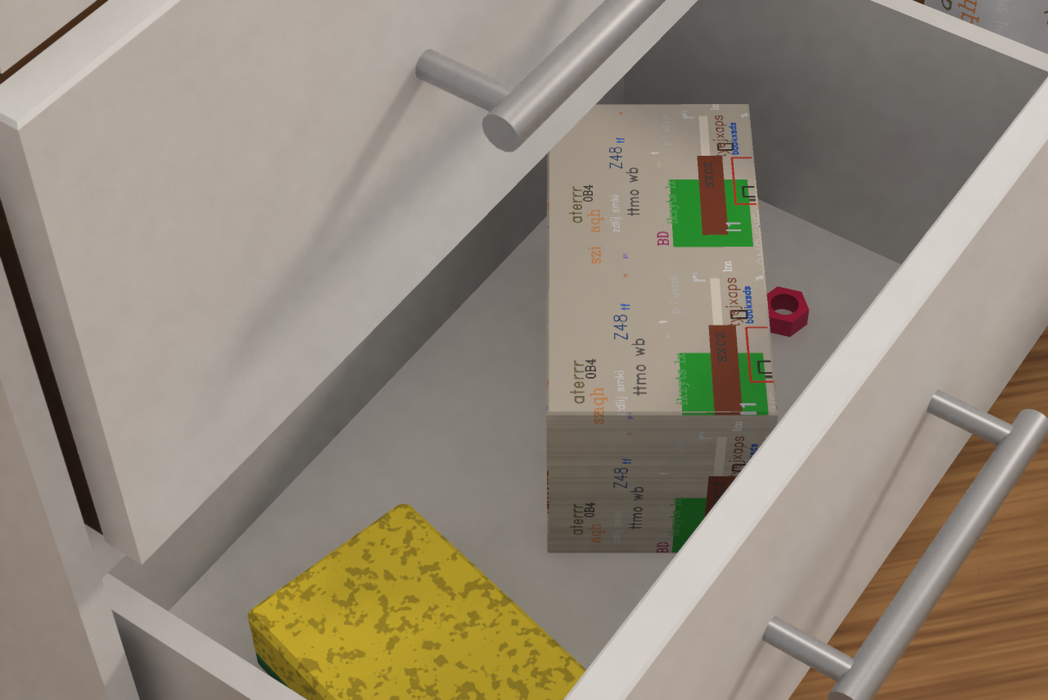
> Give your best guess for how wide the box at (652, 324) is. Reply in plain English.
Looks like 7.1 cm.
> How long would a straight line from the box at (652, 324) to the nut at (788, 303) be? Reply in plain English.
Straight line: 11.8 cm.
> i need the depth for the nut
Reply in plain English.
73.2 cm or so.
> For this image, determine the depth of the box at (652, 324). Reply in plain English.
63.0 cm from the camera.
